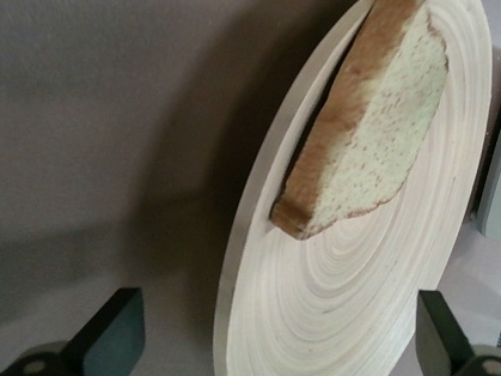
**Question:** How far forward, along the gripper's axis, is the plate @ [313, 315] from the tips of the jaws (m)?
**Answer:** 0.115 m

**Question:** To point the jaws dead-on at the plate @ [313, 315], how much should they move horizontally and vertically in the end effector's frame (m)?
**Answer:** 0.013 m right, 0.055 m down

